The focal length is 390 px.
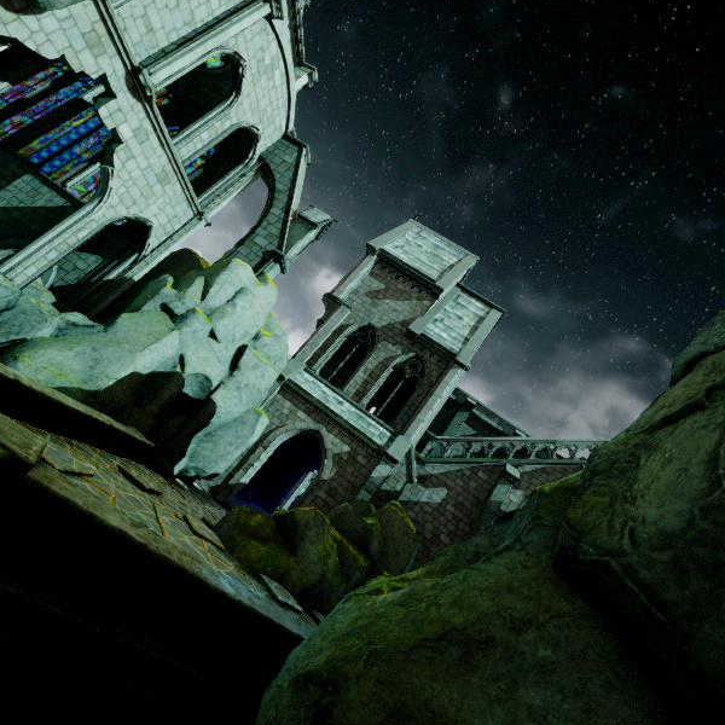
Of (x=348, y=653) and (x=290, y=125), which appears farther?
(x=290, y=125)

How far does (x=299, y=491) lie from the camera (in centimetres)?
3922

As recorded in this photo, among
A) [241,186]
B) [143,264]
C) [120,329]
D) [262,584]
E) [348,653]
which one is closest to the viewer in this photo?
[348,653]

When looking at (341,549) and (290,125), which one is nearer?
(341,549)

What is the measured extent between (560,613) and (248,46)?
2015 centimetres

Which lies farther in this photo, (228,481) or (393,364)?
(393,364)

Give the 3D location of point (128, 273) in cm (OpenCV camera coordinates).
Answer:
(-983, -371, 1619)

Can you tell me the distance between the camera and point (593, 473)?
481cm

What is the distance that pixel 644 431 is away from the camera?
4720 millimetres

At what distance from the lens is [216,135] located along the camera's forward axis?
1664 cm

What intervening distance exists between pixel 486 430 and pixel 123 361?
18.9 meters

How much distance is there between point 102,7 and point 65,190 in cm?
986

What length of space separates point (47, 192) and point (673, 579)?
2462 centimetres

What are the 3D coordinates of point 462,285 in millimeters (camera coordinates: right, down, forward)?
(6553, -5035, 25728)

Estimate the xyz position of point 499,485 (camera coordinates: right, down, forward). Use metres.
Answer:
(6.68, 6.01, 18.83)

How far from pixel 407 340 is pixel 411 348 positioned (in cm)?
52

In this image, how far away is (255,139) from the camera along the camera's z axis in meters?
18.6

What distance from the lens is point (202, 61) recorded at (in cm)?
1426

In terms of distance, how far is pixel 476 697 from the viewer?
332 cm

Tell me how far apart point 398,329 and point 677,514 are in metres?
19.1

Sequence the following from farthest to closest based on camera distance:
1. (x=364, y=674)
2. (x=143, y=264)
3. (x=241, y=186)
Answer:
(x=241, y=186) > (x=143, y=264) > (x=364, y=674)

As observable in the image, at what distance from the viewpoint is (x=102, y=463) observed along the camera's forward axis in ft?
30.5

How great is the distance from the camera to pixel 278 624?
5627 mm
